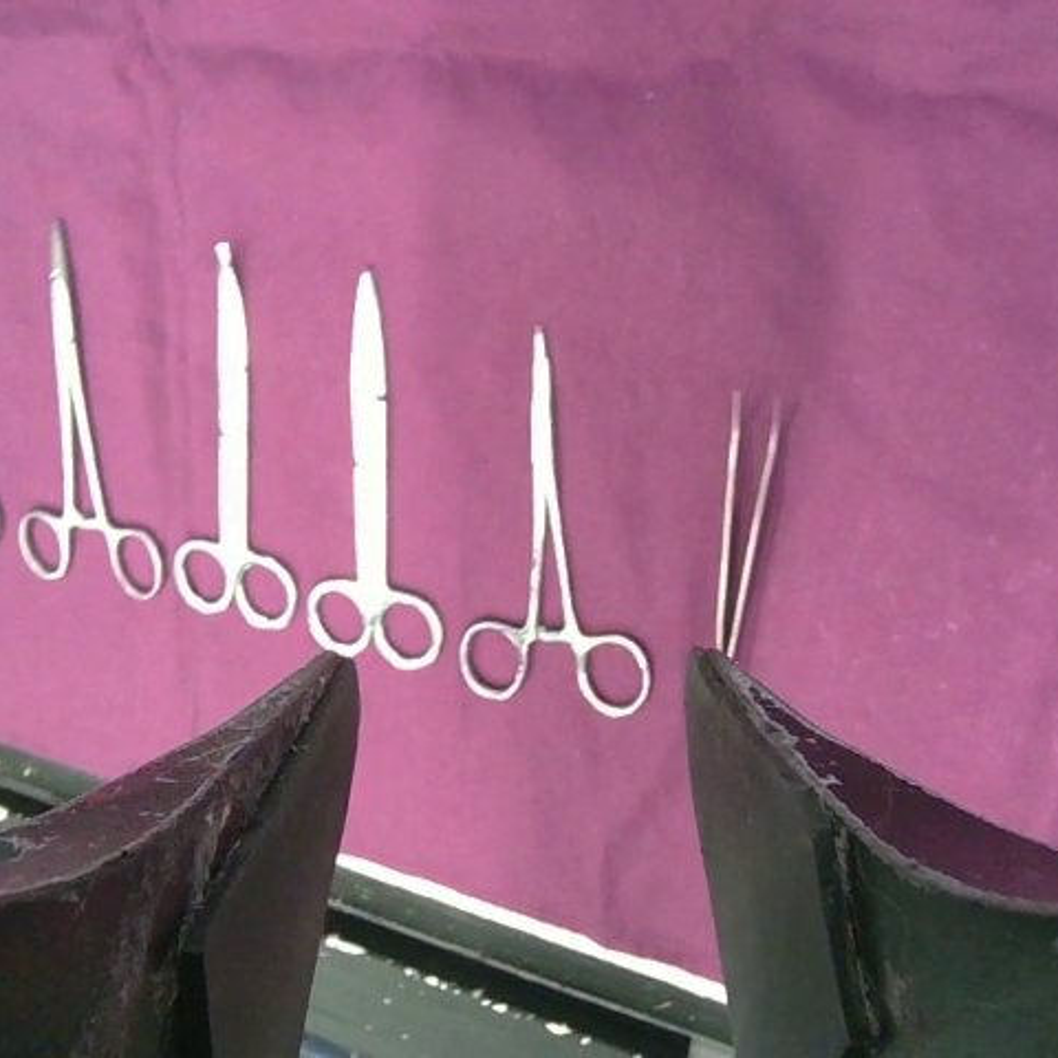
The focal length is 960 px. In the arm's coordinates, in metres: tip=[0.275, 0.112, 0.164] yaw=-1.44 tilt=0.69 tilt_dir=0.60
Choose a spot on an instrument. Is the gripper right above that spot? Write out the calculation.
Instrument: pixel (527, 633)
Spot straight below the gripper: (701, 483)
Offset right in the picture ≈ -0.055 m
Offset up in the picture ≈ -0.056 m
Picture right, in the arm's axes = (cos(yaw), sin(yaw)) = (cos(-1.44), sin(-1.44)) = (0.130, -0.991)
Picture up, in the arm's axes = (-sin(yaw), cos(yaw)) = (0.991, 0.130)
Move = offset right × picture right + offset up × picture up = -0.055 × (0.130, -0.991) + (-0.056) × (0.991, 0.130) = (-0.063, 0.047) m
Goal = tip + move = (0.275, 0.112) + (-0.063, 0.047) = (0.212, 0.159) m
Distance to move = √((-0.063)² + 0.047²) = 0.079 m
Lined up (within 0.02 m)? 0.079 ≥ 0.02, so no
